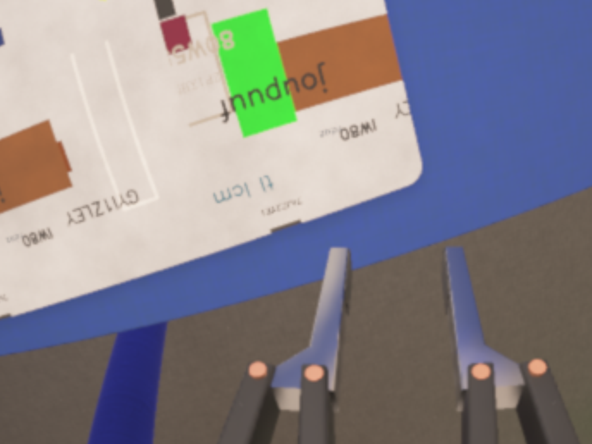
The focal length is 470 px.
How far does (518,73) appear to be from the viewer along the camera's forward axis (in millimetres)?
254

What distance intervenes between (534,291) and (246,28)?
1.495 m

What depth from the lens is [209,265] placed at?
0.878ft

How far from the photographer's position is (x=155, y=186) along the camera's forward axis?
246mm

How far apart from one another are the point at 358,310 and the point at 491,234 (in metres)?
0.454

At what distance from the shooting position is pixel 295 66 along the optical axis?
0.234m

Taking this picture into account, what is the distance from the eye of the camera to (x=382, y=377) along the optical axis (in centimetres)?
144.0

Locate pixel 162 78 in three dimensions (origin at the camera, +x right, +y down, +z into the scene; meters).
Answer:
(-0.070, -0.070, 0.227)

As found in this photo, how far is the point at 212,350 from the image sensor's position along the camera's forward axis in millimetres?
1313

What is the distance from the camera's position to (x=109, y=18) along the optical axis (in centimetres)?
21.2

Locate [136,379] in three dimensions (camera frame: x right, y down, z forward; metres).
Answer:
(-0.247, 0.241, 0.673)

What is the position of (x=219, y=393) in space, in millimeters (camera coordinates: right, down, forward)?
(-245, 518, 1368)

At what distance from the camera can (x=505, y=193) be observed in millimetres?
281

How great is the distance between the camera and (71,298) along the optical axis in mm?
263
